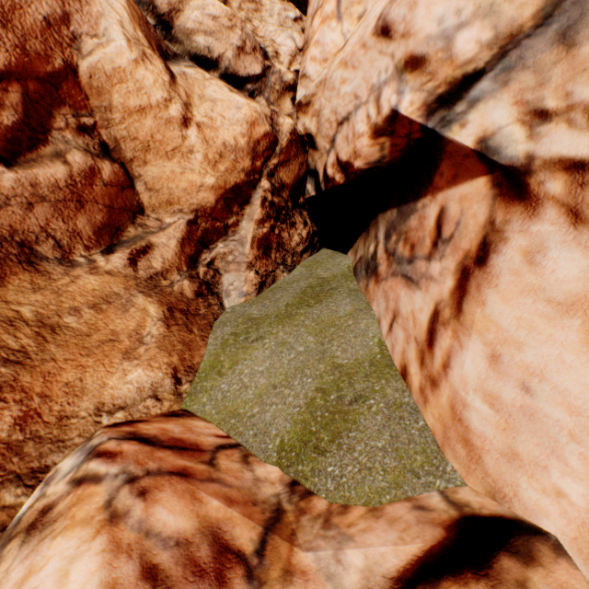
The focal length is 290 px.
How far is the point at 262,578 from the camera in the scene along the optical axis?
11.2 feet

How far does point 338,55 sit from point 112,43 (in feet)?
15.9

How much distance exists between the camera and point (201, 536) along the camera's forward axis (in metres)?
3.74

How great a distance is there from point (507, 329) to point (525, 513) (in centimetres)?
217

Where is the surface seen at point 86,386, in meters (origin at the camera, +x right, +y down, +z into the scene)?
(-3.79, 1.67, 5.38)

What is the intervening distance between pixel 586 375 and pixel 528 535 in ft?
6.25

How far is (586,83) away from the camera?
333 cm

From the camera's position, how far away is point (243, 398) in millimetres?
6641

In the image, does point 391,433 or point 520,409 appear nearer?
point 520,409

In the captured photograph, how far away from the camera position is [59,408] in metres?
4.97

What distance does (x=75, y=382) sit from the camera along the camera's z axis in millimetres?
5242

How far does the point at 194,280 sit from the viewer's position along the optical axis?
840 centimetres

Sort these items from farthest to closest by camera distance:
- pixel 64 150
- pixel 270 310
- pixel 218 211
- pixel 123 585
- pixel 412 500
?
pixel 270 310 → pixel 218 211 → pixel 64 150 → pixel 412 500 → pixel 123 585

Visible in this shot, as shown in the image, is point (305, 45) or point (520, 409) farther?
point (305, 45)

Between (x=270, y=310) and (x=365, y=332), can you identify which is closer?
(x=365, y=332)

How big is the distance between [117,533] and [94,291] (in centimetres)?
437

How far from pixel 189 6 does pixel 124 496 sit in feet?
32.2

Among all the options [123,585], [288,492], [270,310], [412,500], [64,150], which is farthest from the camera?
[270,310]

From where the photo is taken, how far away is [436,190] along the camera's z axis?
5660 millimetres

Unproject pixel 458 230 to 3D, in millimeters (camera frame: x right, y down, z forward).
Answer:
(2708, -1055, 4855)

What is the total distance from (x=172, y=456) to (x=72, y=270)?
13.7 feet

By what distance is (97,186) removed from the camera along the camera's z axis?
20.2 ft

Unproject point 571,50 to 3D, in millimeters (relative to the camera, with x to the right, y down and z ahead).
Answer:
(3296, -2902, 3498)
